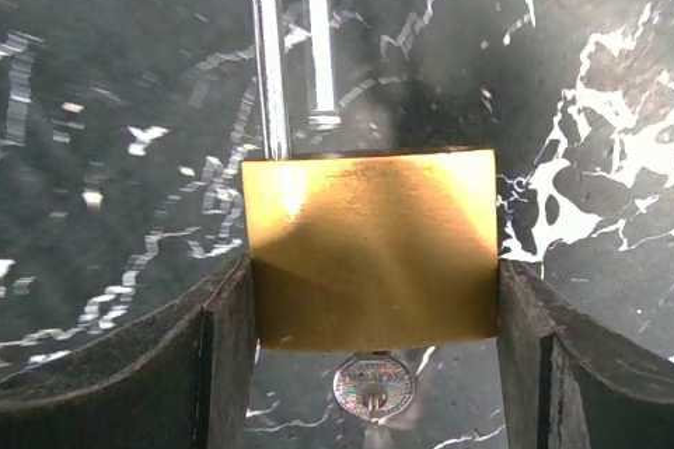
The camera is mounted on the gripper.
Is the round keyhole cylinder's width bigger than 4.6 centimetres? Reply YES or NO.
NO
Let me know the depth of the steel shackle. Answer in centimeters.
13.4 centimetres, roughly.
